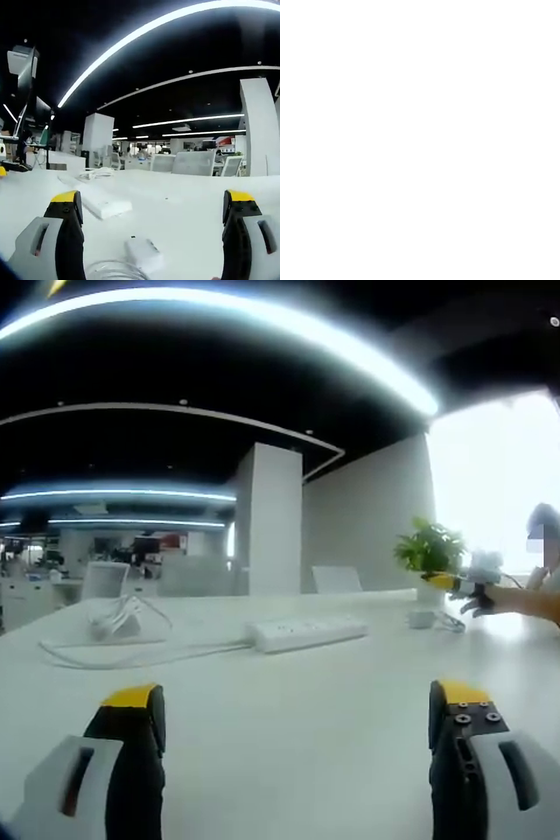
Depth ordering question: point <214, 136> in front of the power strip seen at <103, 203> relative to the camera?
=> No
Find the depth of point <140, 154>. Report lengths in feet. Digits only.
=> 15.7
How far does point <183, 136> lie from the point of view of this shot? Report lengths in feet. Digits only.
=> 15.3
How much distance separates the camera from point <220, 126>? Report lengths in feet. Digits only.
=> 13.6
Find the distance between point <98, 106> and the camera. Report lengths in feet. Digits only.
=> 14.5
